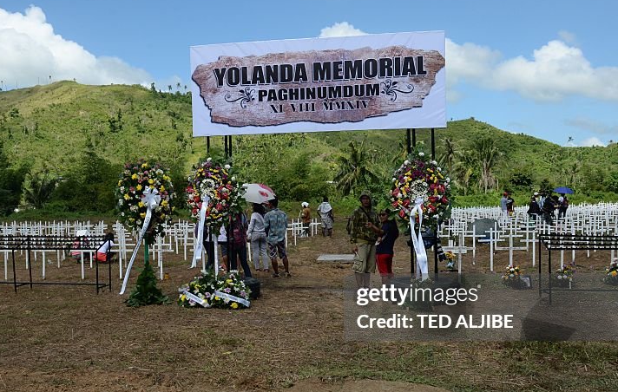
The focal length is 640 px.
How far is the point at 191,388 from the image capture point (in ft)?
20.0

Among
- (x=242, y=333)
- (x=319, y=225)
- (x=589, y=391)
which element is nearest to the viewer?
(x=589, y=391)

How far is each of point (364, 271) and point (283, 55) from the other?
457 cm

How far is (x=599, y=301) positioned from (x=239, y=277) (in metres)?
5.95

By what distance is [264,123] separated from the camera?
12505 mm

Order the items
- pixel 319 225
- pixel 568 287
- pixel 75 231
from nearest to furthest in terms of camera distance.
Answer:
pixel 568 287 → pixel 75 231 → pixel 319 225

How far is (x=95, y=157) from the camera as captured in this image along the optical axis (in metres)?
47.8

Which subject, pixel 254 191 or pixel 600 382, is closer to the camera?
pixel 600 382

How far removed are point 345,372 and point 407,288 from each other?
396 centimetres

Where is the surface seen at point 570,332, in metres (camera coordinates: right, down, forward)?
(3.35, 1.76, 8.48)

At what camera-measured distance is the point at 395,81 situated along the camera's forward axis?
12100 mm

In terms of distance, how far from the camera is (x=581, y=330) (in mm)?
8554

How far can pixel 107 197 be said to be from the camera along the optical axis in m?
39.8

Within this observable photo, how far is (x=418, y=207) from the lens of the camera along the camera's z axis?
10.4 m

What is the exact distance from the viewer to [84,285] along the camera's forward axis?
1302 centimetres

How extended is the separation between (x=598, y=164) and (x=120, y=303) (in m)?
70.1

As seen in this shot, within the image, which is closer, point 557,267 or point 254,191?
point 254,191

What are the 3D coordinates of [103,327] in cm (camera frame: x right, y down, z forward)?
(-295, 189, 892)

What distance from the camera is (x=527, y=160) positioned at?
7755 cm

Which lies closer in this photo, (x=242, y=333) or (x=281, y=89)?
(x=242, y=333)

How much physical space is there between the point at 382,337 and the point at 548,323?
2.47m

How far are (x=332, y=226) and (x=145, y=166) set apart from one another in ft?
55.0

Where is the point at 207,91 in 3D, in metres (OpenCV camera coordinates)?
(-2.03, -2.08, 12.63)
